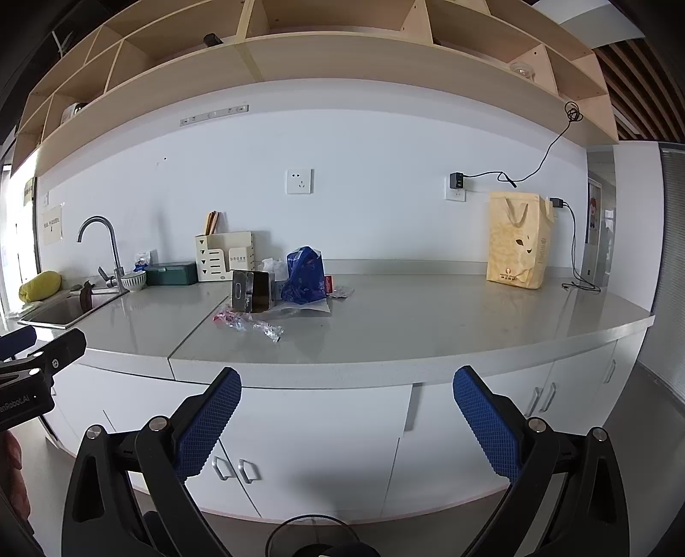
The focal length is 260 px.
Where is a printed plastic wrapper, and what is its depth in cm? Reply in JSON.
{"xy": [241, 321], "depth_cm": 50.0}
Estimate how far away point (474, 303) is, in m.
0.669
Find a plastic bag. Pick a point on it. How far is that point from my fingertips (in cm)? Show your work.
Where the fingertips would meet: at (348, 368), depth ≈ 12.9 cm
Plastic bag: at (305, 285), depth ≈ 59.3 cm
Forward = object depth − fingertip depth = 59.3 − 12.9 = 46.4 cm
Right of the fingertips ≈ -9.4 cm
Down from the fingertips ≈ -6.1 cm
Total distance = √(forward² + right² + down²) = √(46.4² + (-9.4)² + (-6.1)²) = 47.7 cm
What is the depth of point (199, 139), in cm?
76.2
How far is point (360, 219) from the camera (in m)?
0.918
